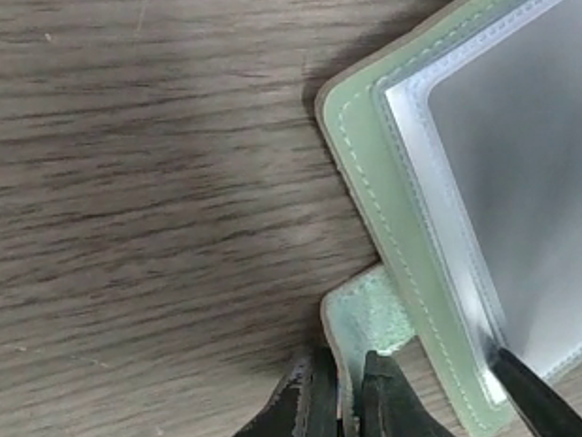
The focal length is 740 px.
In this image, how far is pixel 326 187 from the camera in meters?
0.137

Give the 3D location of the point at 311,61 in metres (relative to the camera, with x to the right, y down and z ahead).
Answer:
(0.004, -0.026, 0.127)

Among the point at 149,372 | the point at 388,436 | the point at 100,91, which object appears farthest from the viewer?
the point at 149,372

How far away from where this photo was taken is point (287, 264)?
14.0 centimetres

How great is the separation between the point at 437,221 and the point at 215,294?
0.046m

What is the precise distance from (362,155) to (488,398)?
0.073m

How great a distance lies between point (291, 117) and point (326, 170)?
1.3cm

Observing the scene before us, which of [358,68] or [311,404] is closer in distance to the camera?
[311,404]

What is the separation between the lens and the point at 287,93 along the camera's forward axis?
127 mm

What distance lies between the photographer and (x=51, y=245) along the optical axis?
4.74 inches

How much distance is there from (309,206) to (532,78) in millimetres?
50

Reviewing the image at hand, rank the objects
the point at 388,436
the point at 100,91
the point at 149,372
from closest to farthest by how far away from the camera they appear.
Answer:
1. the point at 388,436
2. the point at 100,91
3. the point at 149,372

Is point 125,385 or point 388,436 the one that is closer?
point 388,436

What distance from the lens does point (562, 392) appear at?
19.1 cm

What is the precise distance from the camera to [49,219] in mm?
119

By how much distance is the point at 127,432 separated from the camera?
0.138 m

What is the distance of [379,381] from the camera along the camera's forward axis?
4.65 inches

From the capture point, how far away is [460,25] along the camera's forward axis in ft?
0.436

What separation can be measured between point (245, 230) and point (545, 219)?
0.067 meters

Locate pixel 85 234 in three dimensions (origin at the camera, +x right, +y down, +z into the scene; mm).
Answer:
(-33, 3, 122)

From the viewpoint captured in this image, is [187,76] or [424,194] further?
[424,194]

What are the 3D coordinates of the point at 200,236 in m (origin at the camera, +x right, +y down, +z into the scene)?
(-0.015, 0.003, 0.130)

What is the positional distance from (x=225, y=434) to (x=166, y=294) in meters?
0.035
